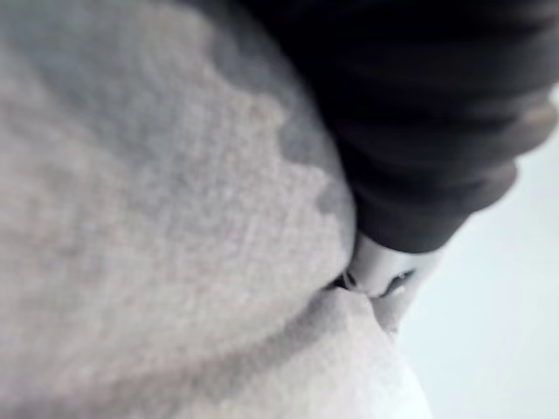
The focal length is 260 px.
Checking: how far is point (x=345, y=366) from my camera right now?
Roughly 88 millimeters
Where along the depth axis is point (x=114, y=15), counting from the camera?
Roughly 47 millimeters
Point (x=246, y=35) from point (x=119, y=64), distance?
Roughly 24 millimeters
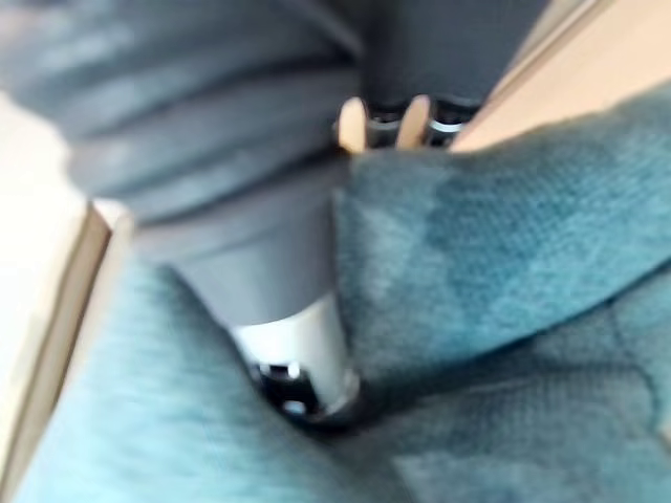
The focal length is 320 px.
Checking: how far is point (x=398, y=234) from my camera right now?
Roughly 80 millimeters
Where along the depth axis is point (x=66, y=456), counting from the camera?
Roughly 69 millimeters
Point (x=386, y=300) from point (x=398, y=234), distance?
Roughly 17 millimeters
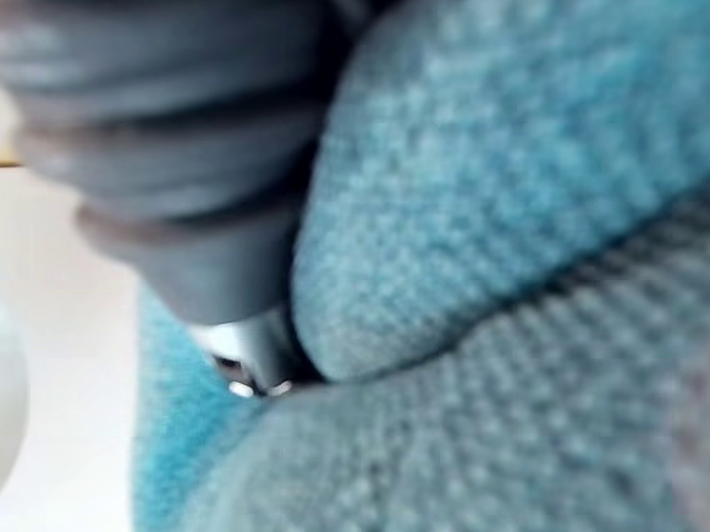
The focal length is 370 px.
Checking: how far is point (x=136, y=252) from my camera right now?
Roughly 70 millimeters
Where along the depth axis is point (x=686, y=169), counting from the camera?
Roughly 43 millimeters
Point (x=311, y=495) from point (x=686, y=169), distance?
Roughly 71 millimeters
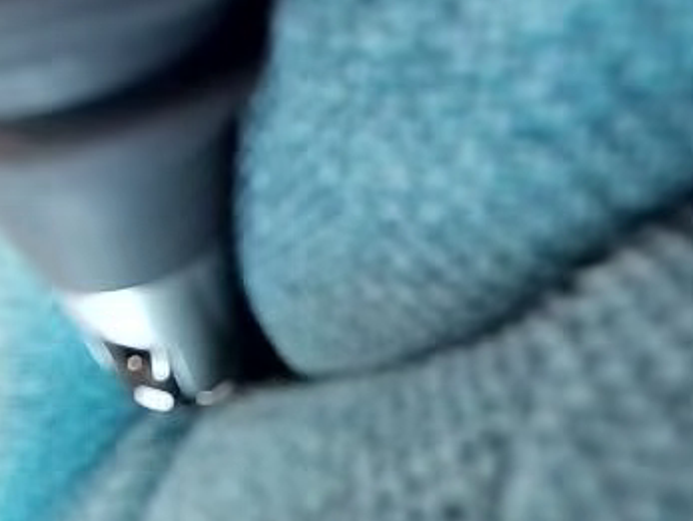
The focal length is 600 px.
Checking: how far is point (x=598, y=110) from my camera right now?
Roughly 45 millimeters
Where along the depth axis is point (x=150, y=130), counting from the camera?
Roughly 58 millimeters
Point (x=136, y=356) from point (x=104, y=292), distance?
Roughly 10 millimeters
